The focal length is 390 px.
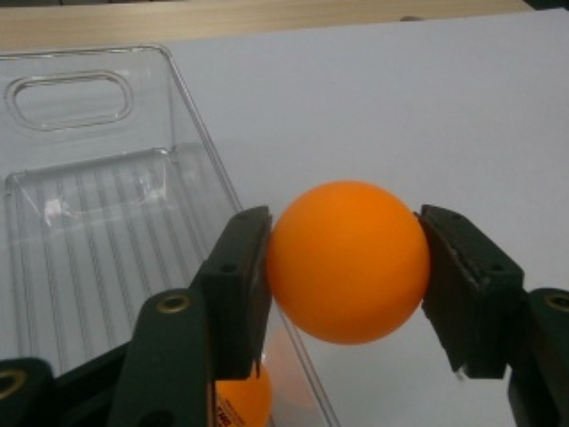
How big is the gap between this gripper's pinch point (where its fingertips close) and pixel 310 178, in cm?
15.3

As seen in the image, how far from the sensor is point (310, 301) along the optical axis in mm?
83

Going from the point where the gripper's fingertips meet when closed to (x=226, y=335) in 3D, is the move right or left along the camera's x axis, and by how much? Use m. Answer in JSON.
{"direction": "left", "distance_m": 0.028}

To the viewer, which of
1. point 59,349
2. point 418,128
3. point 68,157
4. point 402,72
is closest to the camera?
point 59,349

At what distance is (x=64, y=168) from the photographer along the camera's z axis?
0.775 feet

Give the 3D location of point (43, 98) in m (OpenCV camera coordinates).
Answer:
(-0.121, -0.058, 0.202)

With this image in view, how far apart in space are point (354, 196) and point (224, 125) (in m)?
0.21

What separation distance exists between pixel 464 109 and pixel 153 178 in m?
0.27

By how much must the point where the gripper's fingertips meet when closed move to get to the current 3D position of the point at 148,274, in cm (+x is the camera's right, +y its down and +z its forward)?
(-8.8, 2.5, 9.4)

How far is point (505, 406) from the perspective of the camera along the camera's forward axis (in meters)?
0.19

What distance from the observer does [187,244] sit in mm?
221

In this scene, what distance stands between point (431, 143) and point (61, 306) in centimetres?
27.2

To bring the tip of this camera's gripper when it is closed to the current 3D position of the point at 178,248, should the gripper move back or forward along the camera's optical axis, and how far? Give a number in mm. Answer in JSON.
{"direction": "forward", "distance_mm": 106}

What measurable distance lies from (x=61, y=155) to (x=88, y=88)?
0.05 m

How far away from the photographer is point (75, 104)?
0.21 metres

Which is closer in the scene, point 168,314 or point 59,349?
point 168,314

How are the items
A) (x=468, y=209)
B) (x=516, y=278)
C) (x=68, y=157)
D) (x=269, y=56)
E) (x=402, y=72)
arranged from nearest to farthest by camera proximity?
(x=516, y=278), (x=68, y=157), (x=468, y=209), (x=269, y=56), (x=402, y=72)

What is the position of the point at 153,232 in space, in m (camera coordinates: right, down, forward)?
(-0.073, 0.011, 0.222)

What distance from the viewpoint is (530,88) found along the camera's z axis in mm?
380

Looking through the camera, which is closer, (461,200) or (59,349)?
(59,349)

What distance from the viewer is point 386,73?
350 mm

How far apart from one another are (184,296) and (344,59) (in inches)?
12.94

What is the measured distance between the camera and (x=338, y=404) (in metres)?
0.18

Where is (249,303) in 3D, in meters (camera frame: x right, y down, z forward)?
(-0.007, 0.018, 0.076)

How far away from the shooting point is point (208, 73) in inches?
12.10

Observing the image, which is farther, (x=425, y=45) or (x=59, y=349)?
(x=425, y=45)

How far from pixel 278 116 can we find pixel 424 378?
20.2 centimetres
